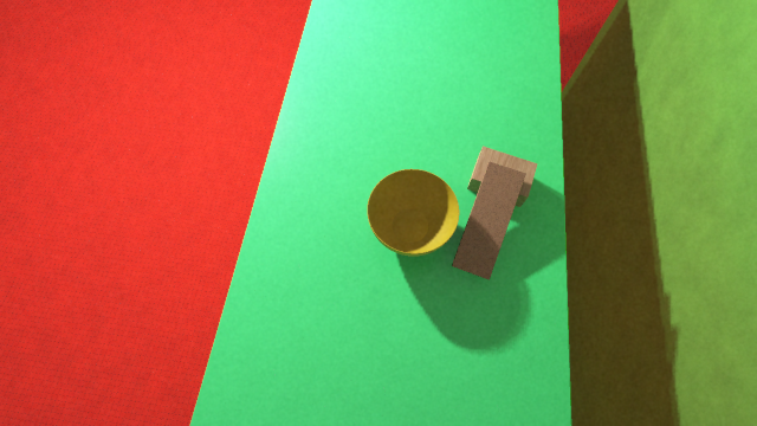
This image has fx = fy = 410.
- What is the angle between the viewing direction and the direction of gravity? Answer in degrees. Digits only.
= 23
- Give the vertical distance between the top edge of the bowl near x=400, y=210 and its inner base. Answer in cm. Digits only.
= 7.2
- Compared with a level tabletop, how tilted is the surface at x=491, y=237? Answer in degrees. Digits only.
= 16
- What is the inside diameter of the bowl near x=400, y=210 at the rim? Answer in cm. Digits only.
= 14.6
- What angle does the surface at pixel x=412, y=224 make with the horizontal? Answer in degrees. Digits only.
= 0
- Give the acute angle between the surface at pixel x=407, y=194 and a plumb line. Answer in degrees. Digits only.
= 42
